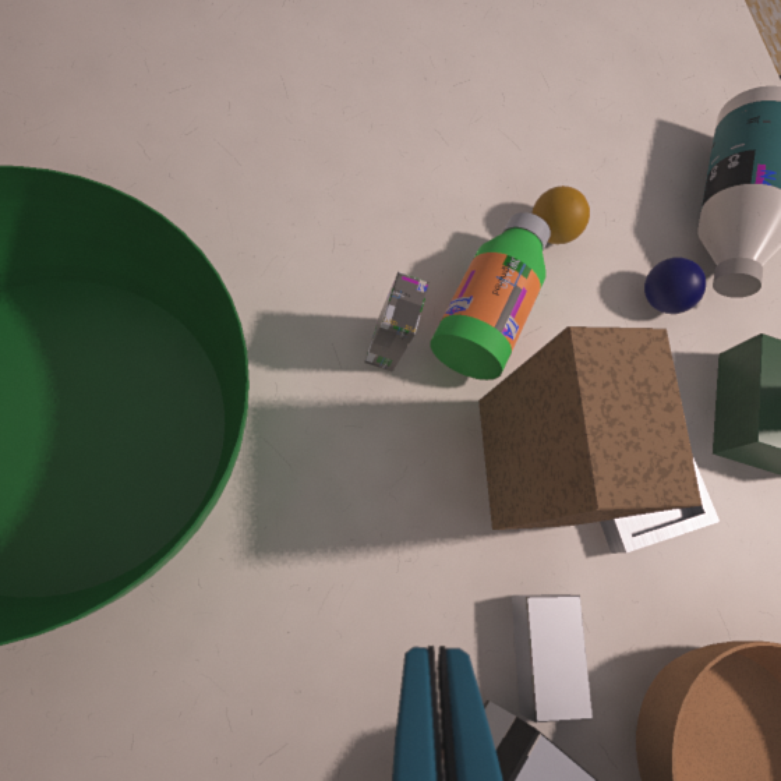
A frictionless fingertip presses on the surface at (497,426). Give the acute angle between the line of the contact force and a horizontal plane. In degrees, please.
0
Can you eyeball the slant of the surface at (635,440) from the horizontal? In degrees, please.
0
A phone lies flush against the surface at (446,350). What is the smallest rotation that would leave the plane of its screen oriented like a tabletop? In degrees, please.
90
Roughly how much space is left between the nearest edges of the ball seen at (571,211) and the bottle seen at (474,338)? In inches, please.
0.3
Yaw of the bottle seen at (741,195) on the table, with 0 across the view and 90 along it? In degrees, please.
72
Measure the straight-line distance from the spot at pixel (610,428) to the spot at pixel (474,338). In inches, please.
4.3
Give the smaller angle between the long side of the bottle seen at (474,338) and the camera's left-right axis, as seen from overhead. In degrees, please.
63
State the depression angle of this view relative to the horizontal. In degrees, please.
70
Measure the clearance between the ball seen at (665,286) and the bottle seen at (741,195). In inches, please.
0.3
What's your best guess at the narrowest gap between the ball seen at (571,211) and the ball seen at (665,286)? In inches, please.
2.2
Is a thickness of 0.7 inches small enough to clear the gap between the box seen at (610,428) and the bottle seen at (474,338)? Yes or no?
no
